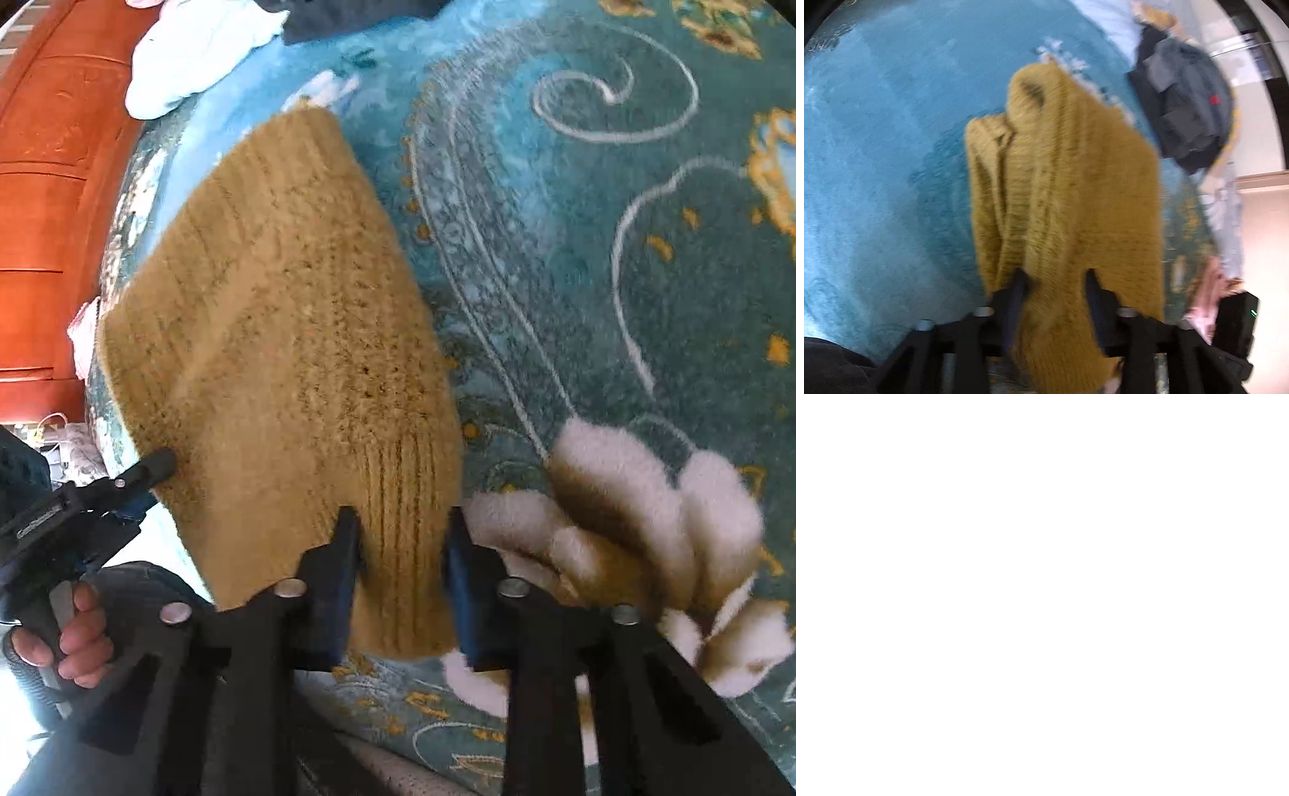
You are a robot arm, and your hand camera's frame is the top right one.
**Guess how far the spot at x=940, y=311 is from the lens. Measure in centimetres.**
I'd say 13.9 centimetres.

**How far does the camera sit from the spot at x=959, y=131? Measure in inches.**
6.9 inches or so.

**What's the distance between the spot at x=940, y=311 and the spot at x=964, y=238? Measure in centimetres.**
It's about 7.1 centimetres.

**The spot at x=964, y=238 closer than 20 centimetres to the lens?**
yep

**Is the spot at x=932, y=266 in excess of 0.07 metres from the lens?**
yep

